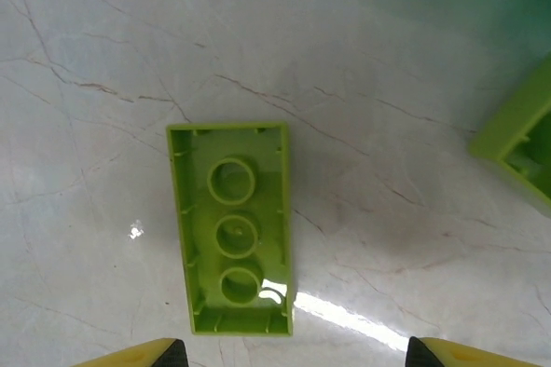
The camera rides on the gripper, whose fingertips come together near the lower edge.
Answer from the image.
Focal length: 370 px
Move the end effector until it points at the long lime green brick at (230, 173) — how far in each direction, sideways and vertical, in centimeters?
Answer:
Left: 1.9cm, up: 3.7cm
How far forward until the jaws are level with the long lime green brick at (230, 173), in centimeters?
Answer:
3.5cm
